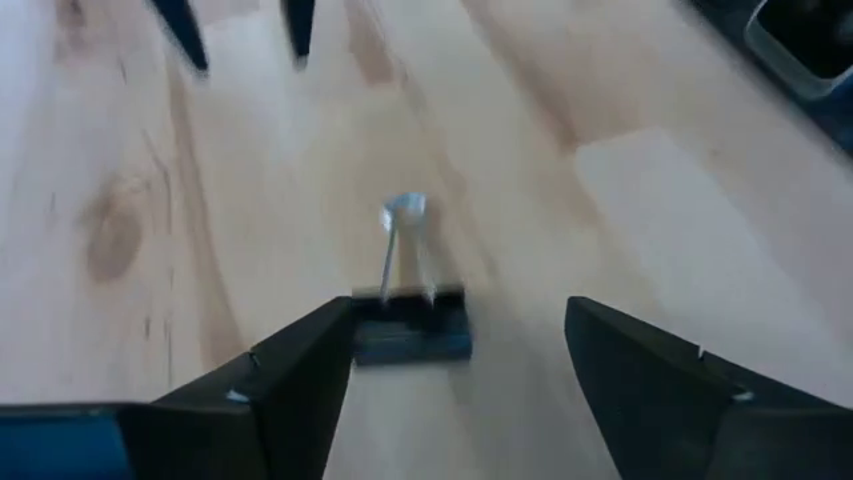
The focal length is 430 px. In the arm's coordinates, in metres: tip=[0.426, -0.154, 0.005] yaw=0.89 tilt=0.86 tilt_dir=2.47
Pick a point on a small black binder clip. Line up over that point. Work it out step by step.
Small black binder clip: at (411, 331)
Going straight down, the gripper lands at: (467, 330)
Error right in the image ~ -0.015 m
Error up in the image ~ -0.001 m
Image right, in the arm's axes = (cos(yaw), sin(yaw)) = (cos(0.89), sin(0.89)) = (0.629, 0.777)
Image up, in the arm's axes = (-sin(yaw), cos(yaw)) = (-0.777, 0.629)
Move = error right * image right + error up * image up = -0.015 * (0.629, 0.777) + (-0.001) * (-0.777, 0.629) = (-0.009, -0.012) m
New position = tip + move = (0.426, -0.154) + (-0.009, -0.012) = (0.417, -0.166) m
Length of the move = sqrt((-0.009)**2 + (-0.012)**2) = 0.015 m
Lined up to begin with (within 0.02 m)? 0.015 < 0.02, so yes
